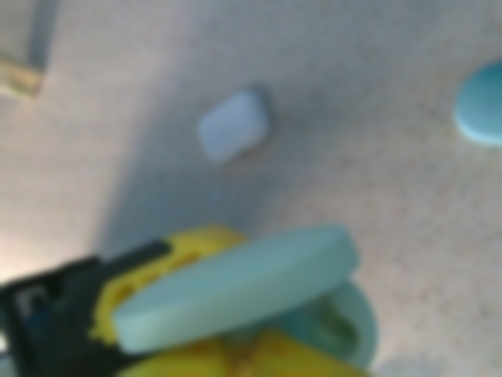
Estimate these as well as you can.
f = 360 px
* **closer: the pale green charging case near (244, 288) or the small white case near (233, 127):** The pale green charging case
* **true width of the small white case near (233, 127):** 5.8 centimeters
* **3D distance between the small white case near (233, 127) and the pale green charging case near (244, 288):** 22.2 centimeters
